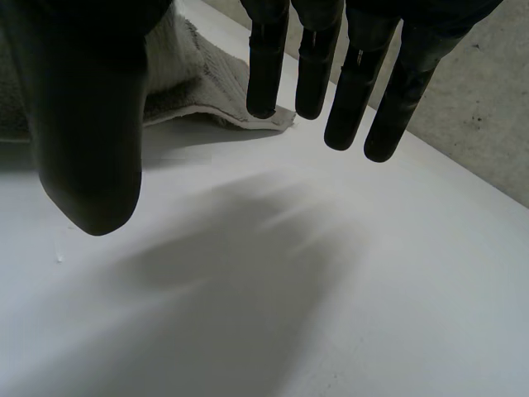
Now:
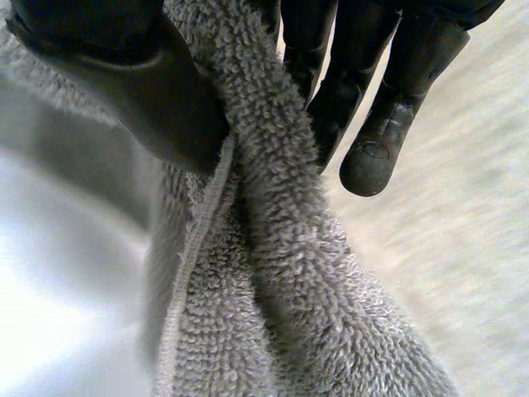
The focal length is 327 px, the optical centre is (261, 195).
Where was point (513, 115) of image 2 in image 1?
out of view
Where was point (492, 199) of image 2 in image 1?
out of view
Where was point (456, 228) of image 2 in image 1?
out of view
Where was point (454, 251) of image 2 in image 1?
out of view
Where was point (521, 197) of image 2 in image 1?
out of view
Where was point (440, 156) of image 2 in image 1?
out of view
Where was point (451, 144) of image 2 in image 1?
out of view
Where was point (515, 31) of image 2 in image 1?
out of view
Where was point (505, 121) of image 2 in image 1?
out of view
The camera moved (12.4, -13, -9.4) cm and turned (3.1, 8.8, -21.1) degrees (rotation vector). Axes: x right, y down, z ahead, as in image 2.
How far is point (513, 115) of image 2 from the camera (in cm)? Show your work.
In image 1: out of view, so can't triangulate
Depth by eye ~ 54.9 cm
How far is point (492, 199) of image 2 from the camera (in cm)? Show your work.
In image 1: out of view, so can't triangulate
Depth by eye ~ 56.2 cm
